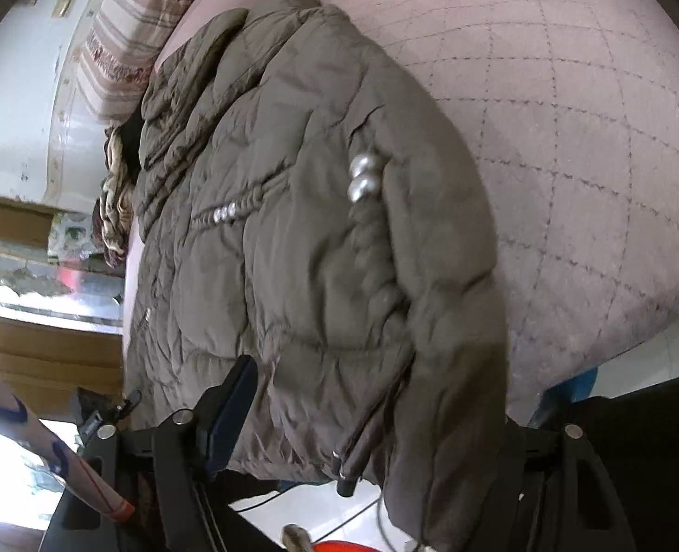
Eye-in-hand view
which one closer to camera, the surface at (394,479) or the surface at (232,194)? The surface at (394,479)
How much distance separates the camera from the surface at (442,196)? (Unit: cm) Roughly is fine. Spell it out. Seven centimetres
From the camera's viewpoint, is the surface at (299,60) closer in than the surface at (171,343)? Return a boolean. True
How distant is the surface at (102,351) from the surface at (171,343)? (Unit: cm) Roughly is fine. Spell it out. One hundred thirteen centimetres
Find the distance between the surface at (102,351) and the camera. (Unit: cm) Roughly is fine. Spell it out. Eighty-nine centimetres
